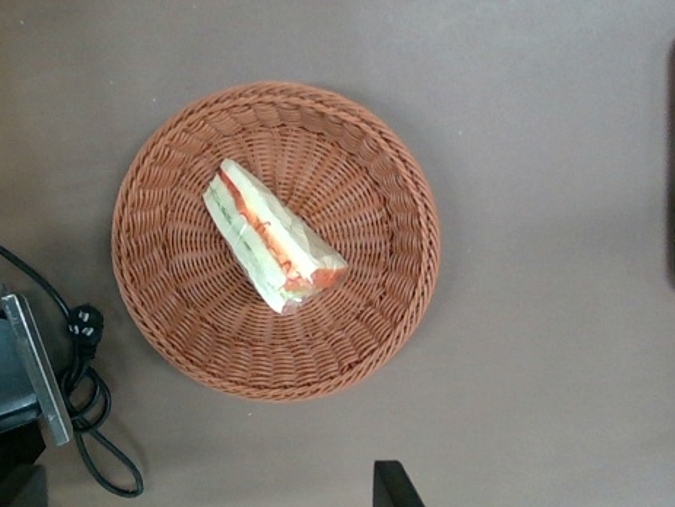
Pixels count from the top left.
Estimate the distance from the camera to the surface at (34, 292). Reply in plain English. The distance from the camera to the surface at (34, 292) comes out to 55.4 centimeters.
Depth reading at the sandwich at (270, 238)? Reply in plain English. The sandwich at (270, 238) sits 45.2 centimeters from the camera.
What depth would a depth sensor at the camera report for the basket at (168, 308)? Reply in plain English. Along the camera's viewing axis, the basket at (168, 308) is 53.6 centimeters out.
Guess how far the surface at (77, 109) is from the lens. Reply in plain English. The photo places the surface at (77, 109) at a depth of 51.3 centimeters.
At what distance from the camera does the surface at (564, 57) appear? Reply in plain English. From where the picture was taken, the surface at (564, 57) is about 52.6 centimeters away.
